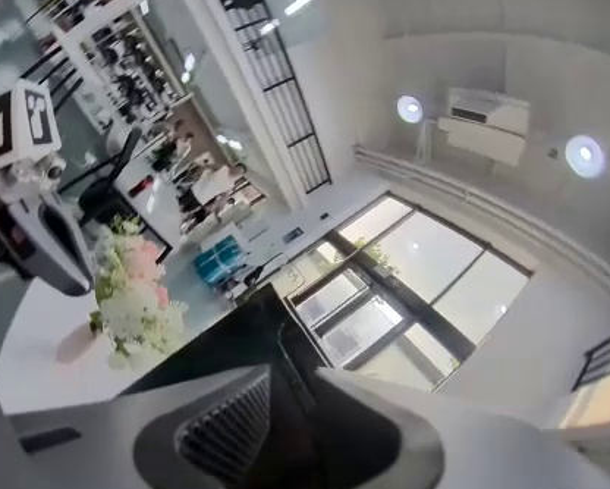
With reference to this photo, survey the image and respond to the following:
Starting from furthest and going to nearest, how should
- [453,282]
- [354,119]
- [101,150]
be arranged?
[354,119] > [453,282] > [101,150]

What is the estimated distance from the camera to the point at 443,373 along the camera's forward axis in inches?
96.35

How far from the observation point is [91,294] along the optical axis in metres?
0.485

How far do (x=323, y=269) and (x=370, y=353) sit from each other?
73.45 inches

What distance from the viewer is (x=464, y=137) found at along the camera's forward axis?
10.810 ft

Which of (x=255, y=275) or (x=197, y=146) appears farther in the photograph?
(x=197, y=146)

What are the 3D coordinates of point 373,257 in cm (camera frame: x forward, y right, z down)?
(418.1, 131.8, 24.7)

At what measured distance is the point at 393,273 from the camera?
12.449 feet

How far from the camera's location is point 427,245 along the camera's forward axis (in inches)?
155.75

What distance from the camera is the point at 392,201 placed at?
5.080 meters

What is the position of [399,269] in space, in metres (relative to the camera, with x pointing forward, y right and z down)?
(3.817, 1.710, 0.436)

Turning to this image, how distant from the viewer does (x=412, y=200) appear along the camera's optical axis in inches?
186.65

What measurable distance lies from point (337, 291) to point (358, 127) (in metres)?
4.107

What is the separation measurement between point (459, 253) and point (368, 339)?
7.599 ft

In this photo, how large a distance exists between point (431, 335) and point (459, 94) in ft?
12.702

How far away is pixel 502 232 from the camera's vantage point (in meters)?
3.156

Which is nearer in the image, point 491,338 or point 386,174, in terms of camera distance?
point 491,338

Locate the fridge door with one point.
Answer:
(264, 475)
